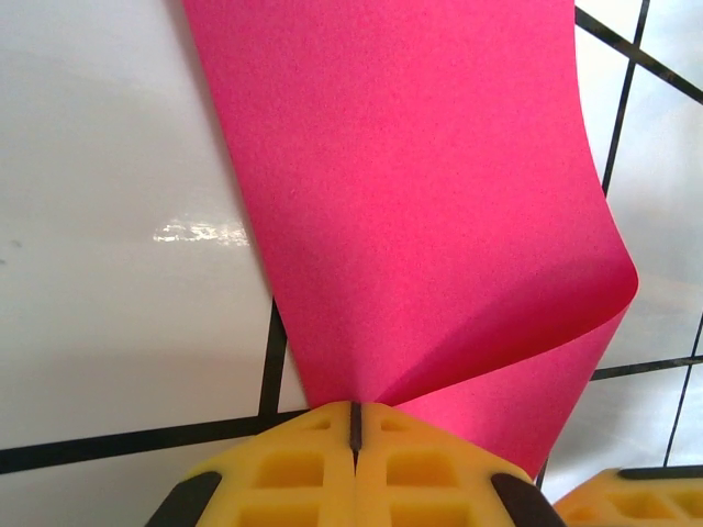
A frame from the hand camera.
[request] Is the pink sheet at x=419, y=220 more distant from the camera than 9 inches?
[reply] No.
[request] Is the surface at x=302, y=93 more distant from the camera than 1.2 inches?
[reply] Yes.
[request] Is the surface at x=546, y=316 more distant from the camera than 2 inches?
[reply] Yes.
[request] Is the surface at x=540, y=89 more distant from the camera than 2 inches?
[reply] Yes.
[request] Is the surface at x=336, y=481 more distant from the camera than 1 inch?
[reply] Yes.
